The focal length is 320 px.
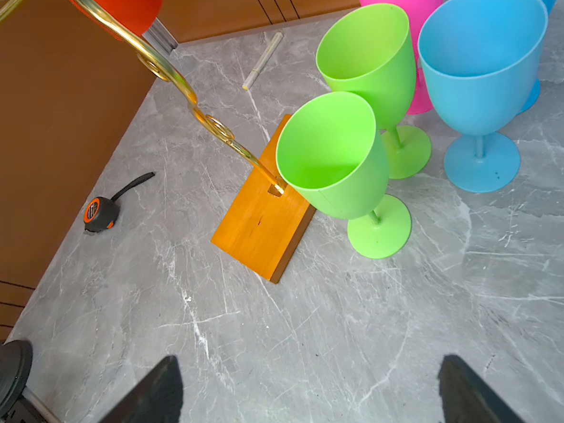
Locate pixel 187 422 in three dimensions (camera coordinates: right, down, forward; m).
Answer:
(-0.105, 0.226, 0.397)

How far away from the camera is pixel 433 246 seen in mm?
329

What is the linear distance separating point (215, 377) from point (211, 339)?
0.135 ft

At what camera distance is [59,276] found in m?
0.653

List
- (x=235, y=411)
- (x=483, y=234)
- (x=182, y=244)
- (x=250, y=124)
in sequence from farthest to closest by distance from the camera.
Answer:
(x=250, y=124) > (x=182, y=244) > (x=235, y=411) > (x=483, y=234)

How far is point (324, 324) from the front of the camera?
0.357 meters

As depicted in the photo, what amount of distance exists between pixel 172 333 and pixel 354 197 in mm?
342

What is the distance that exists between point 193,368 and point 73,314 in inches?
11.45

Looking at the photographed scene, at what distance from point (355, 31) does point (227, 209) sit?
0.998 ft

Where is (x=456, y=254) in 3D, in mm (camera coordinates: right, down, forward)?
(177, 41, 314)

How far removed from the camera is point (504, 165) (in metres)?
0.318

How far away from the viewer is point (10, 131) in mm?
661

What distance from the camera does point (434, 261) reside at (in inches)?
12.68

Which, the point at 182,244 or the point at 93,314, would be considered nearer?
the point at 182,244

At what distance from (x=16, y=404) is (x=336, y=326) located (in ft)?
1.744

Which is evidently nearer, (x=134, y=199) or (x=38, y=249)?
(x=134, y=199)

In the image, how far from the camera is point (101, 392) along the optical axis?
48.3 centimetres

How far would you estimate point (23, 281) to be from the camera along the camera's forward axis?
2.363 feet

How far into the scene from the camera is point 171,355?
1.470 ft

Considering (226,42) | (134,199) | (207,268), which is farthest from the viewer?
(226,42)

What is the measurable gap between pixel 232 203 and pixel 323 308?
216mm

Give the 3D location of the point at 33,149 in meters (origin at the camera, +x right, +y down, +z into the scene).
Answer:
(-0.501, -0.121, 0.694)

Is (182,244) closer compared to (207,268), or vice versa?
(207,268)
